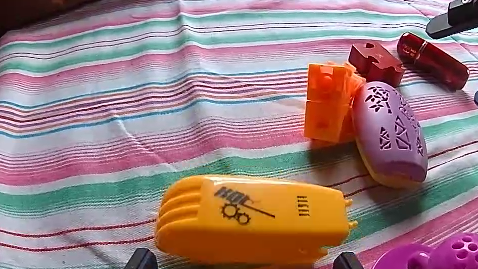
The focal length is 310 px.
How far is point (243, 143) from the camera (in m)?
0.16
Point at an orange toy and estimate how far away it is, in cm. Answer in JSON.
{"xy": [251, 224], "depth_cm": 9.1}
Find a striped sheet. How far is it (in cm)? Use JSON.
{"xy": [125, 82], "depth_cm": 18.8}
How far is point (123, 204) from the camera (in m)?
0.13
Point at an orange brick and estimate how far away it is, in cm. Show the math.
Pixel: (330, 107)
Edges: (331, 145), (337, 63)
Apparent size = √((337 - 331)² + (145 - 63)²) = 82 px
Actual size ≈ 4.1 cm
Depth = focal length × actual size / apparent size = 310 × 4.1 / 82 = 15.5 cm
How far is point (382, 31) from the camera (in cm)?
27.2
